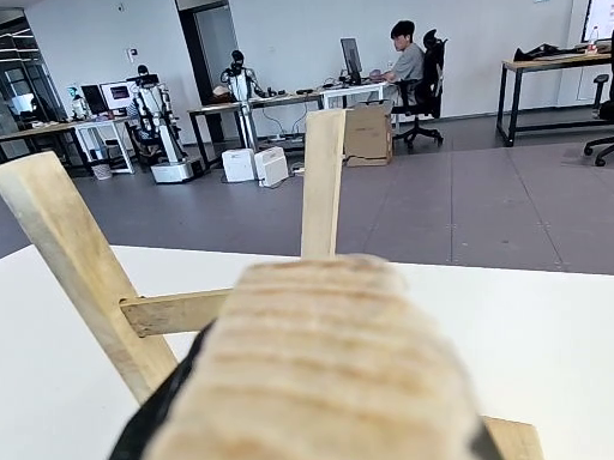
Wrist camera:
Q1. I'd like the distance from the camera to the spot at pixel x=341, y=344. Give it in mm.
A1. 70 millimetres from the camera.

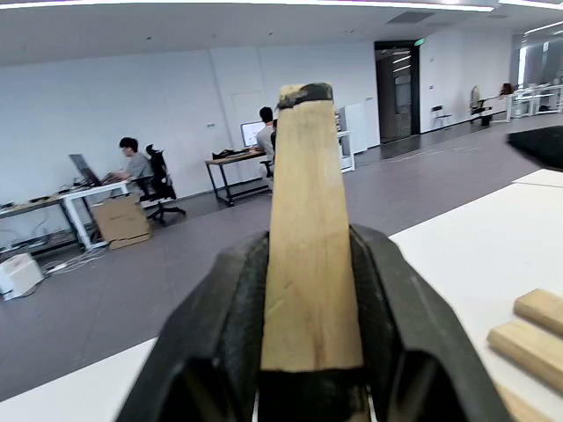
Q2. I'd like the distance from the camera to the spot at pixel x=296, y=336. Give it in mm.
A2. 74 millimetres from the camera.

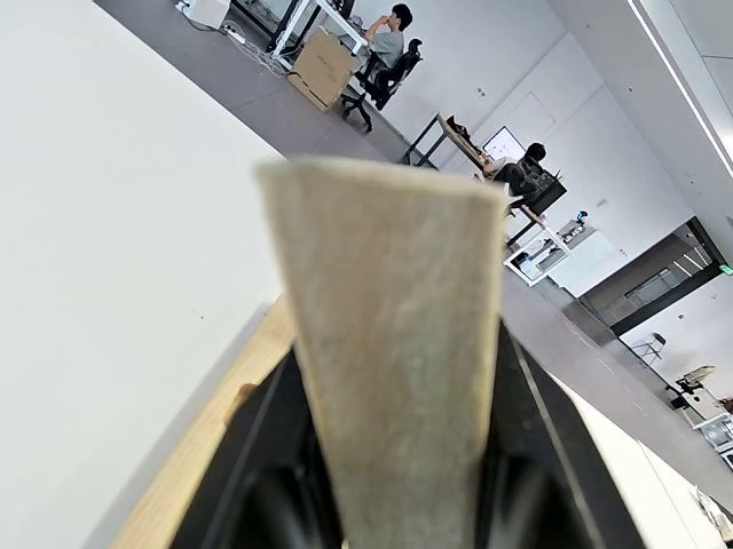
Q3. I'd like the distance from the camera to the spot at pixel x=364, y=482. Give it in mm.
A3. 60 millimetres from the camera.

